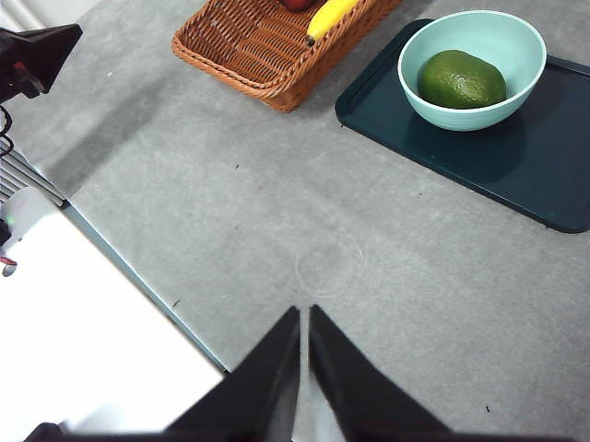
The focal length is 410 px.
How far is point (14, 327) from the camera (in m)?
0.441
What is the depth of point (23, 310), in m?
0.449
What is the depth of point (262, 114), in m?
0.492
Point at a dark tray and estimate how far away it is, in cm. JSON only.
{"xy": [516, 176], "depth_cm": 36.1}
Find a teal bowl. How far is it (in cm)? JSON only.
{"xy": [521, 41], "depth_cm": 36.9}
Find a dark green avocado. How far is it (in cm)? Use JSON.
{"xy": [461, 80], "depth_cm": 36.0}
